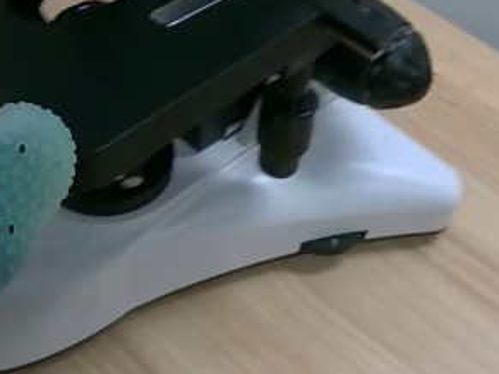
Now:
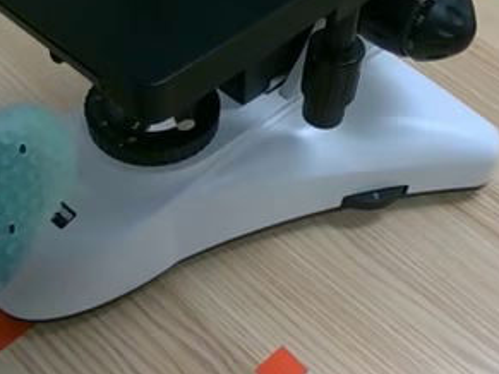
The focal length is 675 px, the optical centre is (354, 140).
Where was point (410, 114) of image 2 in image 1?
[369, 159]
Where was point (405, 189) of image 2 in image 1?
[363, 234]
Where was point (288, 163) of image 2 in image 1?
[244, 211]
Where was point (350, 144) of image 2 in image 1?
[307, 191]
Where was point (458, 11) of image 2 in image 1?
[414, 62]
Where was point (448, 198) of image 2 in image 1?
[408, 242]
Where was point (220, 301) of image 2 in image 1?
[173, 350]
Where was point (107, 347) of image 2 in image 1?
out of view
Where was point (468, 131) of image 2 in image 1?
[428, 176]
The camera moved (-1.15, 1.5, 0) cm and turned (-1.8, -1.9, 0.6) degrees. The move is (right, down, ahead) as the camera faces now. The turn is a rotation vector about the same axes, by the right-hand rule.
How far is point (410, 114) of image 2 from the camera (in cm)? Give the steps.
In image 1: (369, 159)
Lens distortion: small
With the camera's turn undone = (369, 159) rotated by (1.8, 1.9, -0.6) degrees = (391, 138)
Parallax in y = 138 - 114 = 24 px
Pixels from centre = 138 - 140 = -2 px
Depth = (focal length * move down - pixels from centre * move ahead) / parallax = (675 * 1.5 - (-2) * 0) / 24 = (1012.5 - 0) / 24 = 1012.5 / 24 = 42.2 cm
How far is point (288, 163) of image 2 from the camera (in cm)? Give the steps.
In image 1: (244, 211)
Lens distortion: small
With the camera's turn undone = (244, 211) rotated by (1.8, 1.9, -0.6) degrees = (268, 190)
Parallax in y = 190 - 163 = 27 px
Pixels from centre = 190 - 140 = 50 px
Depth = (focal length * move down - pixels from centre * move ahead) / parallax = (675 * 1.5 - 50 * 0) / 27 = (1012.5 - 0) / 27 = 1012.5 / 27 = 37.5 cm
